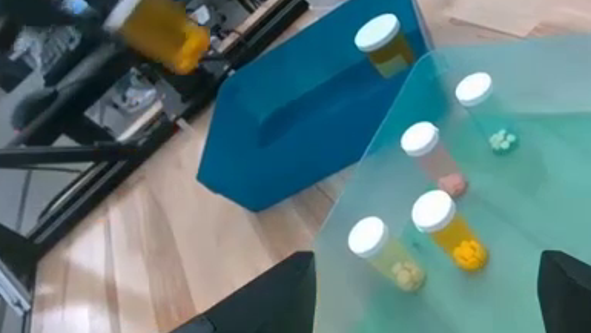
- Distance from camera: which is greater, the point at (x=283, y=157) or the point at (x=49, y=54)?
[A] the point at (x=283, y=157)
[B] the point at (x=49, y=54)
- B
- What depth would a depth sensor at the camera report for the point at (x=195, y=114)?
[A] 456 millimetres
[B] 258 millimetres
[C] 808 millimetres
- C
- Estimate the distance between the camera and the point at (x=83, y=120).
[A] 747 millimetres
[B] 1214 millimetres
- B
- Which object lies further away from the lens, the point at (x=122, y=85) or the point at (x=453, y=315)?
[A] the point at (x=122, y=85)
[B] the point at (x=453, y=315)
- A
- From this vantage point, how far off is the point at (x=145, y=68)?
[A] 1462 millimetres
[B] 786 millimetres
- B
